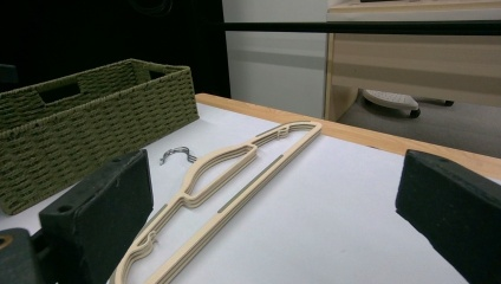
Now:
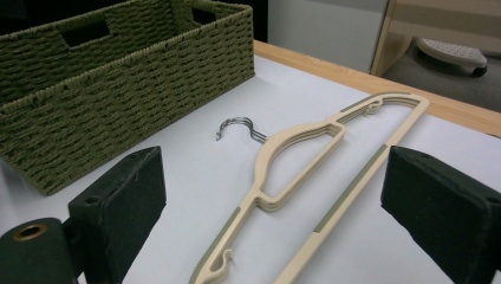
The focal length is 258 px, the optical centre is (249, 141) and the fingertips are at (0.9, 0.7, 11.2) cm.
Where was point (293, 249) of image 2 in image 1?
[203, 228]
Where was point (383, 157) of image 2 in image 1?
[281, 164]
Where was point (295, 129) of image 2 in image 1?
[220, 150]
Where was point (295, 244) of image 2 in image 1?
[205, 225]
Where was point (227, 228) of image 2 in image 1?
[154, 218]
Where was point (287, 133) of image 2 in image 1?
[213, 153]
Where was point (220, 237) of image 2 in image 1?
[148, 224]
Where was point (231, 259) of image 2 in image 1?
[156, 241]
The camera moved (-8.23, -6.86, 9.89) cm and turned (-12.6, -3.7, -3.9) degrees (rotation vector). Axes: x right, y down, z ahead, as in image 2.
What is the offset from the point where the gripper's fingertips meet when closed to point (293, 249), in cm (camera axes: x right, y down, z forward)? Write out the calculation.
Match in image 1: (203, 228)
Lens distortion: small
Without the rotation = (203, 228) rotated by (12.6, 3.7, 3.9) degrees = (218, 165)
Parallax in y = 165 - 249 = -84 px
Pixels from centre = 165 - 141 = 24 px
Depth = (focal length * move down - pixels from centre * move ahead) / parallax = (258 * (-6.86) - 24 * 9.89) / (-84) = (-1769.88 - 237.36) / (-84) = -2007.24 / (-84) = 23.9 cm
Right of the camera = (x - centre x) * depth / focal length = (293 - 249) * 23.9 / 258 = 4.1 cm
Down from the camera = (y - centre y) * depth / focal length = (249 - 141) * 23.9 / 258 = 10.0 cm
Offset = (right, down, depth) - fingertips = (4.1, 10.0, 23.9) - (0.9, 0.7, 11.2) = (3.2, 9.3, 12.7) cm
Between the fingers? no
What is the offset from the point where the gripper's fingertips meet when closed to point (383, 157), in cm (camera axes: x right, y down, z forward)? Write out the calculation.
Match in image 1: (281, 164)
Lens distortion: small
Without the rotation = (281, 164) rotated by (12.6, 3.7, 3.9) degrees = (299, 110)
Parallax in x = 299 - 383 = -84 px
Pixels from centre = 299 - 249 = 50 px
Depth = (focal length * move right - pixels from centre * move ahead) / parallax = (258 * (-8.23) - 50 * 9.89) / (-84) = (-2123.34 - 494.5) / (-84) = -2617.84 / (-84) = 31.2 cm
Right of the camera = (x - centre x) * depth / focal length = (383 - 249) * 31.2 / 258 = 16.2 cm
Down from the camera = (y - centre y) * depth / focal length = (157 - 141) * 31.2 / 258 = 1.9 cm
Offset = (right, down, depth) - fingertips = (16.2, 1.9, 31.2) - (0.9, 0.7, 11.2) = (15.3, 1.2, 20.0) cm
Between the fingers? no
